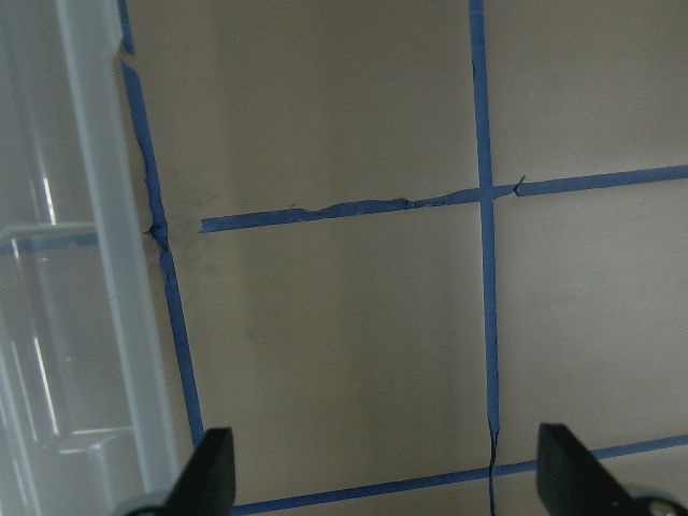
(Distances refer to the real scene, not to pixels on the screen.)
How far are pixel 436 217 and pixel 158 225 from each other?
203 mm

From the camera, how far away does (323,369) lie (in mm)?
391

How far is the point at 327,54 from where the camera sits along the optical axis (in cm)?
34.1

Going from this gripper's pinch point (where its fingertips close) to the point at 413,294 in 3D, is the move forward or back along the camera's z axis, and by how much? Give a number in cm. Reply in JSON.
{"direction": "forward", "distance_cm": 22.5}

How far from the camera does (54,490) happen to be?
1.280 feet

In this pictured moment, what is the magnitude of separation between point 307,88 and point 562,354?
0.955 feet

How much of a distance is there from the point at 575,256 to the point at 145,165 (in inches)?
12.95

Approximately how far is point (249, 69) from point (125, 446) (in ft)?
0.989

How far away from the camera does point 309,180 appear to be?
1.174ft

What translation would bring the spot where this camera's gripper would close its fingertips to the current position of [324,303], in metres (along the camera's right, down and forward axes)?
(-0.031, -0.023, 0.220)

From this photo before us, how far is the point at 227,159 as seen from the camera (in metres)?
0.349

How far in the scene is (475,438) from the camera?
0.419m

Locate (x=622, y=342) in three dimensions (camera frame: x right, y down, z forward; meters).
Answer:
(0.227, 0.073, 0.412)

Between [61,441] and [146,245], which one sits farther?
[61,441]

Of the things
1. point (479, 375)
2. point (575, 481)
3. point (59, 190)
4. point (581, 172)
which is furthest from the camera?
point (479, 375)

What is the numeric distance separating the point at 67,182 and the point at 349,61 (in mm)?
212

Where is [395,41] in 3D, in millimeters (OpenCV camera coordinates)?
(31, -147, 343)

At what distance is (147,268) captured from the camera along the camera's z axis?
1.182 feet

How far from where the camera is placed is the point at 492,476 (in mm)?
428

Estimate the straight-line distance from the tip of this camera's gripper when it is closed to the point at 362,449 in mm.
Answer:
270

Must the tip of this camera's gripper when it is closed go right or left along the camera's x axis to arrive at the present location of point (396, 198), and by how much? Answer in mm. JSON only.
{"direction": "right", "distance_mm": 23}

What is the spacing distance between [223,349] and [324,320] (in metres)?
0.080

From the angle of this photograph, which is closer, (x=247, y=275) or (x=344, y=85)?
(x=344, y=85)

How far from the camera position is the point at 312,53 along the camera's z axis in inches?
13.36

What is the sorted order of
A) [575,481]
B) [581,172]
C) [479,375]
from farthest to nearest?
[479,375], [581,172], [575,481]

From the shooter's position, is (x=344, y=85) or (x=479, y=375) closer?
(x=344, y=85)

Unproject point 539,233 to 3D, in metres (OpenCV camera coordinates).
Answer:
(0.146, -0.016, 0.384)
